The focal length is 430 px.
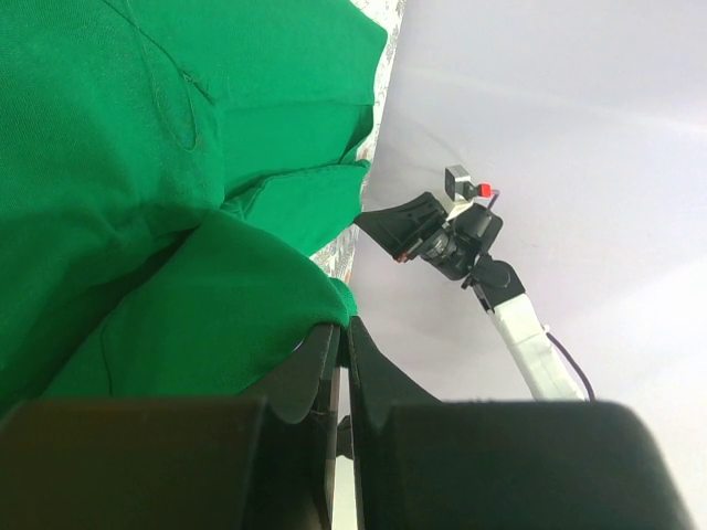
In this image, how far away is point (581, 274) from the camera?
2.471 ft

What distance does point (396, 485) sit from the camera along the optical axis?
0.032 m

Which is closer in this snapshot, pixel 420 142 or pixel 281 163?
pixel 281 163

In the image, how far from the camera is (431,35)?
2.284 ft

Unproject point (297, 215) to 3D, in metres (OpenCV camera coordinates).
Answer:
(-0.048, -0.054, 0.443)

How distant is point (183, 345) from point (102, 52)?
0.119 m

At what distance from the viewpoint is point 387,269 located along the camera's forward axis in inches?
33.41

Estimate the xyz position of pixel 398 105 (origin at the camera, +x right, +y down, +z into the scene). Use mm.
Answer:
(92, -281, 741)

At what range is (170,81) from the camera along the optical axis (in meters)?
0.206

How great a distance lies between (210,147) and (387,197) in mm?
582

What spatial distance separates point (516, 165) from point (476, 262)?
0.215m

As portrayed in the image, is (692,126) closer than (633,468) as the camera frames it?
No

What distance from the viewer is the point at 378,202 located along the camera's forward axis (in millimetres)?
805

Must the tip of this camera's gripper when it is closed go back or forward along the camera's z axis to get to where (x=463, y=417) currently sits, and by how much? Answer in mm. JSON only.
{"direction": "back", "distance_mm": 116}

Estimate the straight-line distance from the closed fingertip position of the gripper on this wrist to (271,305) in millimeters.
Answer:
25

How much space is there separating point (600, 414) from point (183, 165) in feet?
0.749

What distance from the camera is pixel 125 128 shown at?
0.609ft

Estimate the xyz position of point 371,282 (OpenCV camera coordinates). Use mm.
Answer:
(54, 26, 869)

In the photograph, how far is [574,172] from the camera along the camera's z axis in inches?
27.82

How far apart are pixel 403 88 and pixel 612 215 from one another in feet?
1.334

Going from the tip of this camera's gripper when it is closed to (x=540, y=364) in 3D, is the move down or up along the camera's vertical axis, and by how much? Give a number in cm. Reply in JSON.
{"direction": "down", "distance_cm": 12.1}

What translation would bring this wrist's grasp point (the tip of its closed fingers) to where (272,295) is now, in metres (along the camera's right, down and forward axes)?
(-0.025, -0.009, 0.007)

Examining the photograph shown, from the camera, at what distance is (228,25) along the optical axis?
24.6 cm

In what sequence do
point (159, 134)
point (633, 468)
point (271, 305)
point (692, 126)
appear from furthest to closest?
point (692, 126) → point (159, 134) → point (271, 305) → point (633, 468)

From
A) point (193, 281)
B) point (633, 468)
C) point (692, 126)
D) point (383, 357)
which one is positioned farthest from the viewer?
point (692, 126)

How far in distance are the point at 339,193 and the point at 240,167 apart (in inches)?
9.39

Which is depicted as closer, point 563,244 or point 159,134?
point 159,134
